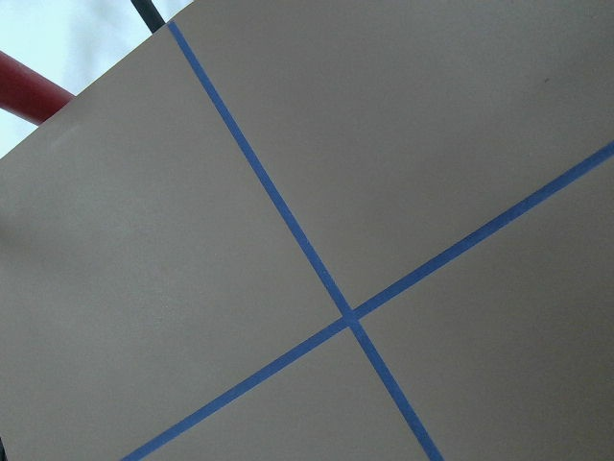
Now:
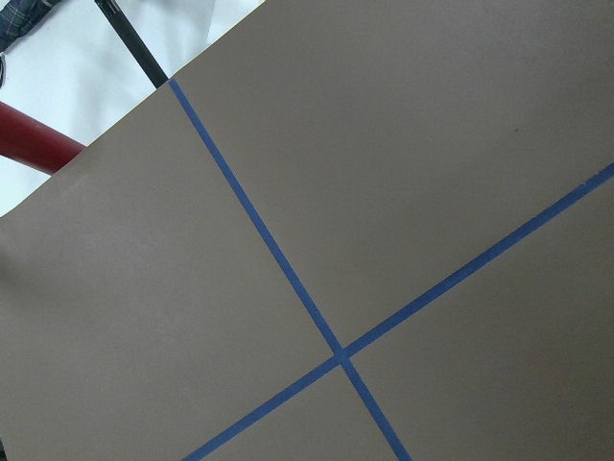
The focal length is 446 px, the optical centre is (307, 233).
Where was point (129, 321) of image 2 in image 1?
[123, 278]
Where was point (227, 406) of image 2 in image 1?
[228, 368]
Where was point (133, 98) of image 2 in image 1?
[128, 44]
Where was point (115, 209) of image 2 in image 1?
[109, 161]
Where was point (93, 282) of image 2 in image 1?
[85, 238]
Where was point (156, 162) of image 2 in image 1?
[154, 111]
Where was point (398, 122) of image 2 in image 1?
[418, 70]
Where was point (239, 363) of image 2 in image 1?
[241, 324]
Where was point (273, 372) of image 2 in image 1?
[277, 333]
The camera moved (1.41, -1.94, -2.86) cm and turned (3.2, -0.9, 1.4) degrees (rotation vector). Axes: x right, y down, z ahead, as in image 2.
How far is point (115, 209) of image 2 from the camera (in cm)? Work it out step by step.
In image 1: (109, 161)
Lens distortion: small
Corrected for the turn = (109, 161) rotated by (-3.2, 0.9, -1.4) degrees = (117, 191)
Disparity in y = 191 - 209 = -18 px
Pixels from centre = 191 - 233 = -42 px
Depth = (focal length * move down - pixels from centre * move ahead) / disparity = (446 * (-1.94) - (-42) * (-2.86)) / (-18) = (-865.24 - 120.12) / (-18) = -985.36 / (-18) = 54.7 cm
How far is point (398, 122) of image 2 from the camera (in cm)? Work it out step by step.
In image 1: (418, 70)
Lens distortion: small
Corrected for the turn = (418, 70) rotated by (-3.2, 0.9, -1.4) degrees = (420, 94)
Disparity in y = 94 - 122 = -28 px
Pixels from centre = 94 - 233 = -139 px
Depth = (focal length * move down - pixels from centre * move ahead) / disparity = (446 * (-1.94) - (-139) * (-2.86)) / (-28) = (-865.24 - 397.54) / (-28) = -1262.78 / (-28) = 45.1 cm
